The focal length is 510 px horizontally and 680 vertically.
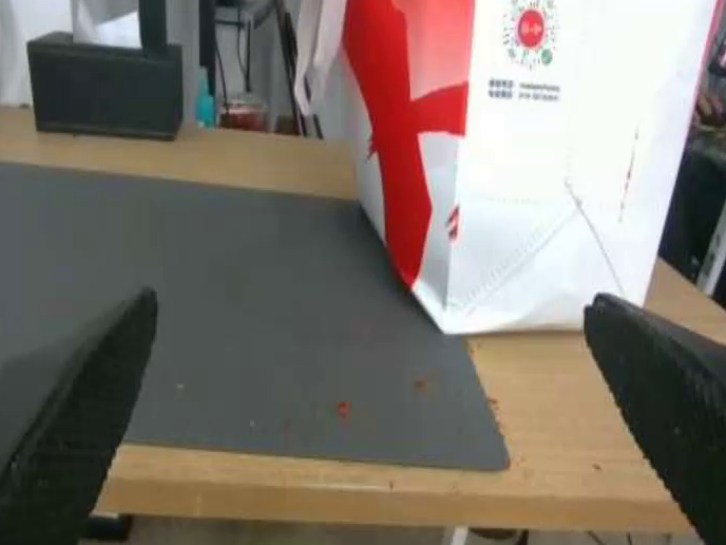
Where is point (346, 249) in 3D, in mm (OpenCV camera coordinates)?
(-19, -19, 564)

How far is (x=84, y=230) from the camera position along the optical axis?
0.50 meters

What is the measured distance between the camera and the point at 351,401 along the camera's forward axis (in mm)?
354

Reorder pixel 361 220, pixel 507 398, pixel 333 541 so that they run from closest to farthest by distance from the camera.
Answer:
pixel 507 398
pixel 361 220
pixel 333 541

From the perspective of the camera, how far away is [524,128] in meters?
0.41

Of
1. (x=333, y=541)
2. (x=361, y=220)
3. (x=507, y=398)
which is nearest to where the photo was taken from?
(x=507, y=398)

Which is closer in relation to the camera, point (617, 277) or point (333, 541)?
point (617, 277)

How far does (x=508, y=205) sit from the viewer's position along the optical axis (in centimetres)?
42.4

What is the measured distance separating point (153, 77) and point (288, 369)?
536 millimetres

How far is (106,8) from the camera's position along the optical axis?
2.937ft

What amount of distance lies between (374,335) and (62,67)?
591 millimetres

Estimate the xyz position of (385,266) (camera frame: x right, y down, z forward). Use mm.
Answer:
(22, -5, 541)

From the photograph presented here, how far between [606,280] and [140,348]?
43.2 cm

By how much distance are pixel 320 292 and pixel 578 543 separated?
129.3 centimetres

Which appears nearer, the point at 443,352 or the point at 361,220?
the point at 443,352

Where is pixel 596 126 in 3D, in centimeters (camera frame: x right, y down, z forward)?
(18.2, -8.6, 41.9)

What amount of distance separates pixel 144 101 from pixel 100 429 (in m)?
0.76

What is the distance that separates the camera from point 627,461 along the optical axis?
1.137 ft

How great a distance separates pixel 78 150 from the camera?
0.69 m

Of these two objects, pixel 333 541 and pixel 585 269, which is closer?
pixel 585 269

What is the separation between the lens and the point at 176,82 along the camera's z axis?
0.77m

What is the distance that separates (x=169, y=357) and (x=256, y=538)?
101.9 centimetres

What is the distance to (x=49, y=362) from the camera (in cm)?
8.5
